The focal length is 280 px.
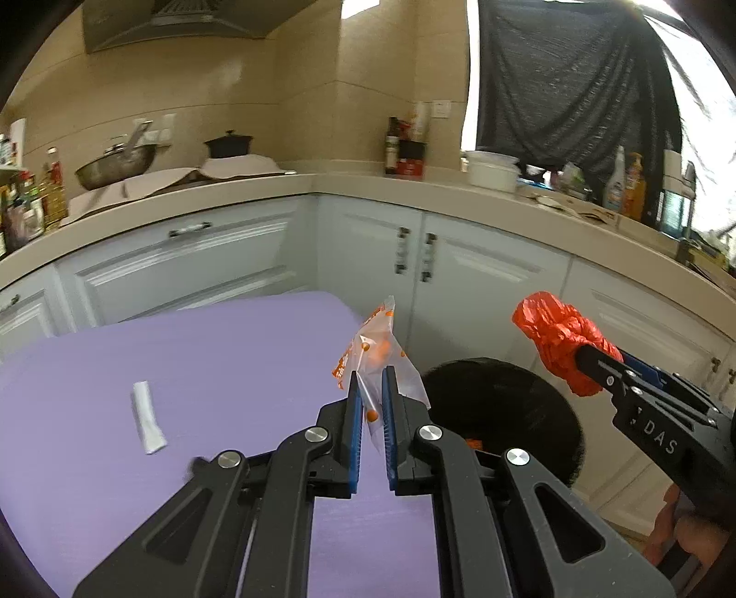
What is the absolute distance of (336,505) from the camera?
163 millimetres

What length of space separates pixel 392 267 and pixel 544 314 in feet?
1.84

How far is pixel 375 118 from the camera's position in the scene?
929mm

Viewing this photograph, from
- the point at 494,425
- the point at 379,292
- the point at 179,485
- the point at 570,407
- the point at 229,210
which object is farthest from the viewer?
the point at 379,292

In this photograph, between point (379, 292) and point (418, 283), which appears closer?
point (418, 283)

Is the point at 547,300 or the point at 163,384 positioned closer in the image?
the point at 547,300

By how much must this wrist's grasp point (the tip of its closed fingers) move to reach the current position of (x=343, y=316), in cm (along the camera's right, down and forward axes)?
(-4.1, -2.4, 26.9)

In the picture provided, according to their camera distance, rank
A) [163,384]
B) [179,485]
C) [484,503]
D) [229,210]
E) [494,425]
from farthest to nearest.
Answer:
[229,210], [494,425], [163,384], [179,485], [484,503]

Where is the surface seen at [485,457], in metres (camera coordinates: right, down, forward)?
(0.032, 0.043, 0.068)

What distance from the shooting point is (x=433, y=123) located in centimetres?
100.9

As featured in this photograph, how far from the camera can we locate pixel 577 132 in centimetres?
68.4

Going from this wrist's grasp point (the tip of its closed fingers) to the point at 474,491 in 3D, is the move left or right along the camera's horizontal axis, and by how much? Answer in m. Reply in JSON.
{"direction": "right", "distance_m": 0.023}

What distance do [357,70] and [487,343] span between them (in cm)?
103.1

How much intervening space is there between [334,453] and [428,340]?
679 millimetres

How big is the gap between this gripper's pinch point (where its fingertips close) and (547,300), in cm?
15.7

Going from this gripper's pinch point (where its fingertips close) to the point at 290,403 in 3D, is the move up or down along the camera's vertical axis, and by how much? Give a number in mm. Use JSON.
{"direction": "down", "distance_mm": 55}

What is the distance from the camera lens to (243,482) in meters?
0.06

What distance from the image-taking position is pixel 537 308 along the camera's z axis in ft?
0.63

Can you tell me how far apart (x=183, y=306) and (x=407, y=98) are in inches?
46.88

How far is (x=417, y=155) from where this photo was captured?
1049 mm

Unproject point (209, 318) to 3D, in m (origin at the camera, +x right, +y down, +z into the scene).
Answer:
(-0.240, 0.013, 0.365)

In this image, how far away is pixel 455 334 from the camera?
665 mm

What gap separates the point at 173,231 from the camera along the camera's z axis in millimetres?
544

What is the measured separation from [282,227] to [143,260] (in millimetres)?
421

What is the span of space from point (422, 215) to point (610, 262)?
0.42m

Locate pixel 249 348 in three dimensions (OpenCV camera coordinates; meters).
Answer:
(-0.148, 0.048, 0.316)
